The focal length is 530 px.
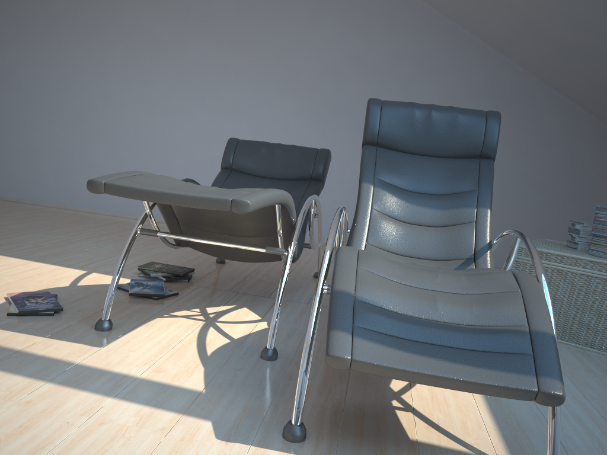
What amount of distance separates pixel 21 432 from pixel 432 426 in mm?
1286

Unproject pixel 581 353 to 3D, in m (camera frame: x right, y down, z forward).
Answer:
(1.51, 0.69, 2.85)

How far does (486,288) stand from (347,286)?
48 cm

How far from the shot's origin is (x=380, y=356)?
55.9 inches

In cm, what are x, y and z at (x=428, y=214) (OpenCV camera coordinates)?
(64, -7, 269)

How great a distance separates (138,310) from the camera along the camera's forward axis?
8.76 feet

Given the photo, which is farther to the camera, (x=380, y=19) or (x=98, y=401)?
(x=380, y=19)

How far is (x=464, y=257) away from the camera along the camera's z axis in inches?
99.6

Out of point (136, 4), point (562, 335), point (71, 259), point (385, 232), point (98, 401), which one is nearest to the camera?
point (98, 401)

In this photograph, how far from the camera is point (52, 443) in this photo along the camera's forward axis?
4.73 ft

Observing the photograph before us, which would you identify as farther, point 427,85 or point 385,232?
point 427,85

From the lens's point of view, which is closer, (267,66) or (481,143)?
(481,143)

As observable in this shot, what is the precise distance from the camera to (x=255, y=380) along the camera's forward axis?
2005 millimetres

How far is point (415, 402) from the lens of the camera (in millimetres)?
1984

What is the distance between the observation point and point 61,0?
5.62 metres

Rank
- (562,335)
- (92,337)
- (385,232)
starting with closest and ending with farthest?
(92,337) → (385,232) → (562,335)

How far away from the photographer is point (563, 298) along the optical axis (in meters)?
3.00

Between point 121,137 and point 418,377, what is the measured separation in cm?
505

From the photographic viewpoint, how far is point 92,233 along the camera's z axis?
4.60 m

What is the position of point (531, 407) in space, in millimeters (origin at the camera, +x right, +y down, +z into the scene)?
(895, 709, 2064)

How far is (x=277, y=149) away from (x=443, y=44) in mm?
2434

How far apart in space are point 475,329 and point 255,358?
3.32 ft

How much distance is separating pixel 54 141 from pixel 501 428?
549 centimetres
